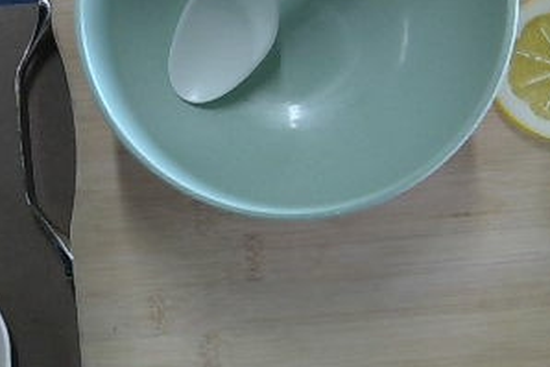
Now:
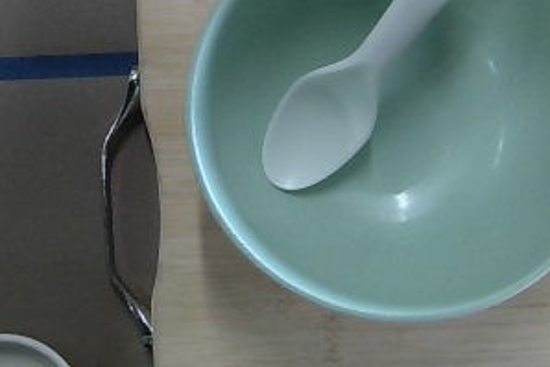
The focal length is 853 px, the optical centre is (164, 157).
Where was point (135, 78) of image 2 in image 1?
[45, 2]
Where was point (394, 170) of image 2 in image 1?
[304, 77]
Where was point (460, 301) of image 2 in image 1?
[358, 196]
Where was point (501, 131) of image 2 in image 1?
[407, 31]
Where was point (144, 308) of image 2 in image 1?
[64, 236]
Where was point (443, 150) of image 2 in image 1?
[353, 55]
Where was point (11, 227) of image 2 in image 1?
out of view
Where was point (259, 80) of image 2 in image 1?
out of view
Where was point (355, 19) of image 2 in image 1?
out of view
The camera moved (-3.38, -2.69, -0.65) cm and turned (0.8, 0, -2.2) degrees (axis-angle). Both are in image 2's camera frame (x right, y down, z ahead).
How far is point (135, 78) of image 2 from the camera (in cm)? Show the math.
Same point in image 1: (45, 2)
Lens distortion: small
Corrected for the turn = (45, 2) rotated by (-0.8, 0, 2.2) degrees = (51, 10)
Shift in x = 51 - 135 = -84 px
Pixels from centre = 51 - 164 = -113 px
Depth = (focal length · move right - pixels from centre · move ahead) / shift = (853 · (-3.38) - (-113) · (-0.65)) / (-84) = (-2883.14 - 73.45) / (-84) = -2956.59 / (-84) = 35.2 cm
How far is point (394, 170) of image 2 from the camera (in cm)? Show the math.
Same point in image 1: (304, 77)
Lens distortion: small
Corrected for the turn = (304, 77) rotated by (-0.8, 0, 2.2) degrees = (307, 94)
Shift in x = 307 - 394 = -87 px
Pixels from centre = 307 - 164 = 143 px
Depth = (focal length · move right - pixels from centre · move ahead) / shift = (853 · (-3.38) - 143 · (-0.65)) / (-87) = (-2883.14 - (-92.95)) / (-87) = -2790.19 / (-87) = 32.1 cm
